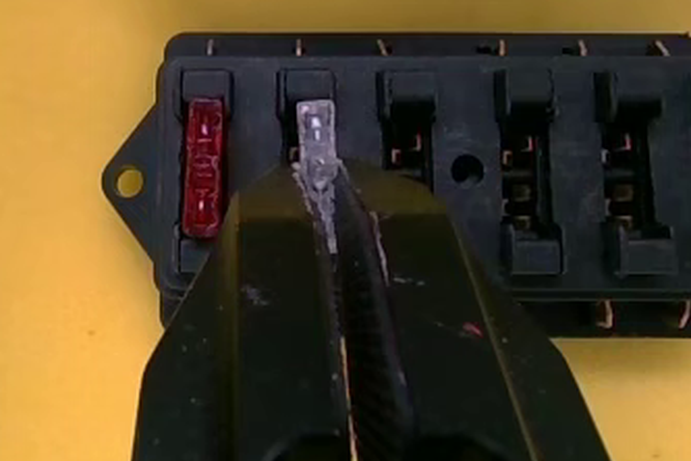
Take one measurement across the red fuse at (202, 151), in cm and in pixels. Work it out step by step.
Physical size ≈ 2.2 cm
Edges: (202, 98), (202, 239)
Apparent size = 239 - 98 = 141 px
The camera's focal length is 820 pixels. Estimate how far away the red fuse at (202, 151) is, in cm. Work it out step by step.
Distance = focal length × physical size / apparent size = 820 × 2.2 / 141 = 12.8 cm
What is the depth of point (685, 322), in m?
0.137
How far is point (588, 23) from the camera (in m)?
0.155
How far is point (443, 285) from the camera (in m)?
0.069
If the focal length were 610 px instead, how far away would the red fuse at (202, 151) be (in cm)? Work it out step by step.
Distance = focal length × physical size / apparent size = 610 × 2.2 / 141 = 9.5 cm
